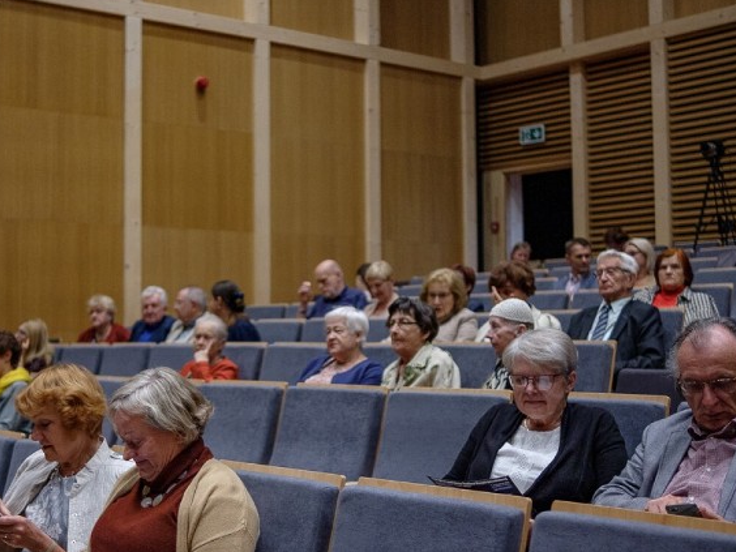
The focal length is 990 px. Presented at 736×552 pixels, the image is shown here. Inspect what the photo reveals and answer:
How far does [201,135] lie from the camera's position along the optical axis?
294 inches

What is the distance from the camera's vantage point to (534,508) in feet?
6.77

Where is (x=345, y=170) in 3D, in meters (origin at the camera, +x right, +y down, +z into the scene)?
(-0.19, -0.88, 8.30)

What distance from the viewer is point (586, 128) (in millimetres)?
8653

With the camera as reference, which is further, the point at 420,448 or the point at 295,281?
the point at 295,281

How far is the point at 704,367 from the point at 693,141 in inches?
260

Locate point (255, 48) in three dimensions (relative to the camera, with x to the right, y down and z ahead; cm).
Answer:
(-88, -177, 774)

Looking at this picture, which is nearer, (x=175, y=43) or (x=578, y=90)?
(x=175, y=43)

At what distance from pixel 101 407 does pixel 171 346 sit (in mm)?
2524

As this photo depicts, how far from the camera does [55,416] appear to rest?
6.63 ft

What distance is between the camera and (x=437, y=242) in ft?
29.2

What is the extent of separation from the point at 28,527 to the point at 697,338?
1325 mm

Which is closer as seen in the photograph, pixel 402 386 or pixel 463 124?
pixel 402 386

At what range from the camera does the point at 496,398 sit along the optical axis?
2481mm

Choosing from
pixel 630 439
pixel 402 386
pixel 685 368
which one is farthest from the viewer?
pixel 402 386

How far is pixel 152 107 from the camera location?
23.7 feet

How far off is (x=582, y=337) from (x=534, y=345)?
1.62m

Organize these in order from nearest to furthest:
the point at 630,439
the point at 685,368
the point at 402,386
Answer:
the point at 685,368, the point at 630,439, the point at 402,386

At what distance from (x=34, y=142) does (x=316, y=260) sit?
245 cm

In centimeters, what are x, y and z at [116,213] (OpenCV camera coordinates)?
(-179, -45, 699)

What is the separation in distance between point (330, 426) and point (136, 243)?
4.61 meters

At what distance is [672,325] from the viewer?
144 inches

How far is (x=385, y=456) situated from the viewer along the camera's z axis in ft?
8.68
